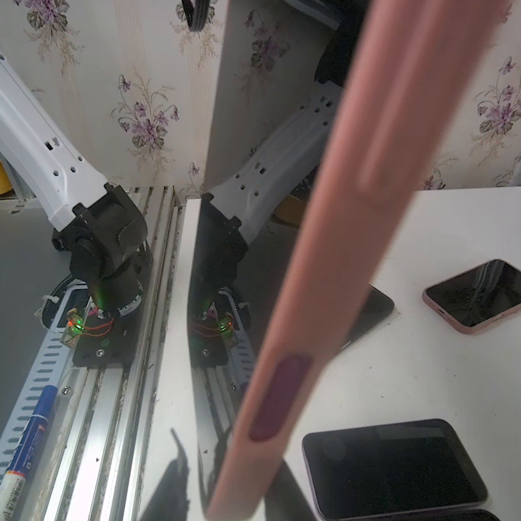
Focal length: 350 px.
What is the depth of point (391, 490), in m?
0.30
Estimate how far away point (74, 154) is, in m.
0.38
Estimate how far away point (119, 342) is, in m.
0.42
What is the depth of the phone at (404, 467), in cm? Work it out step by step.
True span ≈ 14.8 cm
Endpoints: (309, 479), (470, 460)
Span in the image = √((470 - 309)² + (479 - 460)²) = 162 px
Distance from the camera = focal length · true span / span in the image = 350 · 14.8 / 162 = 32.0 cm
